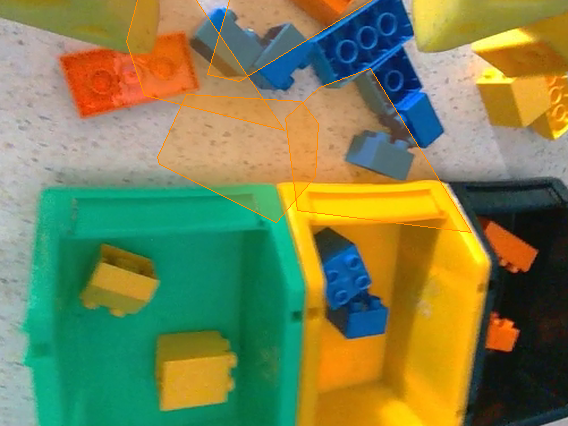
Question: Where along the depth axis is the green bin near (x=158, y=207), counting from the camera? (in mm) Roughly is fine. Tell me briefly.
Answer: Depth: 227mm.

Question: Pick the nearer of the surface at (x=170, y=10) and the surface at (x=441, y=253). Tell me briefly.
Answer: The surface at (x=170, y=10) is closest.

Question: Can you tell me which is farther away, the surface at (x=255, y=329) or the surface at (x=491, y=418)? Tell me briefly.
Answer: Looks like the surface at (x=491, y=418).

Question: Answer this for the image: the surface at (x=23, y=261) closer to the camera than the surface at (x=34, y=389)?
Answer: no

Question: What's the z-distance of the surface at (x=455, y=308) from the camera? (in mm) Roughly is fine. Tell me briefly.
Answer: I'd estimate 283mm.

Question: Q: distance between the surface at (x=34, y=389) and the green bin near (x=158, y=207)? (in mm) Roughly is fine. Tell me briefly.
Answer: I'd say 94mm.

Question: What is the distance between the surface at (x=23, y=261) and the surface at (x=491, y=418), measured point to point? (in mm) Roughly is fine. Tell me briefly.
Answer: roughly 329mm

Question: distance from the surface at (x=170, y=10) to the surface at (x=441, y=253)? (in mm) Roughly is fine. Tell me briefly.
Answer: 221mm or so.

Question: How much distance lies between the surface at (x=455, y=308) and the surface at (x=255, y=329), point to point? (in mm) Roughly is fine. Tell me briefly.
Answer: It comes to 128mm.

